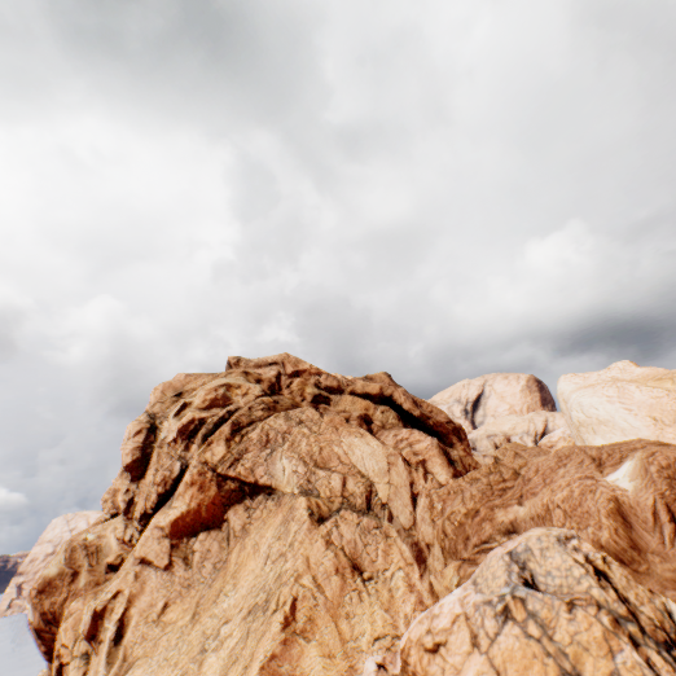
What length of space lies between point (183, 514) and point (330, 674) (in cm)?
1191

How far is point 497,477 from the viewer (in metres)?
27.6

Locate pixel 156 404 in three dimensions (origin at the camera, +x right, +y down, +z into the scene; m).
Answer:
(-13.66, 5.12, 32.46)

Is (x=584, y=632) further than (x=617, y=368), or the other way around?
(x=617, y=368)

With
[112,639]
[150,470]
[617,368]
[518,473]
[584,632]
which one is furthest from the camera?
[617,368]

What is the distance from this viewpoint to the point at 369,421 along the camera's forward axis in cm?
3565

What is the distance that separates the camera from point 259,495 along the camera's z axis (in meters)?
27.2

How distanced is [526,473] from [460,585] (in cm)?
842

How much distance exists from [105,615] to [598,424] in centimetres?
3387

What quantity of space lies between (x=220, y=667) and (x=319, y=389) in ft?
68.2

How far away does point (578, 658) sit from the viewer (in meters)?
15.3

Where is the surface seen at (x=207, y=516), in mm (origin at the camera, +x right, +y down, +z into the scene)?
(-7840, 10907, 26285)

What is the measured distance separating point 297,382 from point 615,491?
24.7 meters

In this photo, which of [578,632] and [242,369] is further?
[242,369]

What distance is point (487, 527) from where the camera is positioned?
23.7m

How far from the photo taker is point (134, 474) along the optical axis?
96.7 feet

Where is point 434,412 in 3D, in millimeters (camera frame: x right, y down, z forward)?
(10726, 8323, 45477)

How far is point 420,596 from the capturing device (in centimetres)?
2262

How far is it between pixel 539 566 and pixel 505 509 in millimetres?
5027

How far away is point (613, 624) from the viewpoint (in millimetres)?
15948

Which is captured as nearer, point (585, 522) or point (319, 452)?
point (585, 522)

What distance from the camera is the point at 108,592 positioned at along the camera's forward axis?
78.4 feet

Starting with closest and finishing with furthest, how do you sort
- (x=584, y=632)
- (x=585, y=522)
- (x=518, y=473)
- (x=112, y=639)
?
(x=584, y=632), (x=585, y=522), (x=112, y=639), (x=518, y=473)
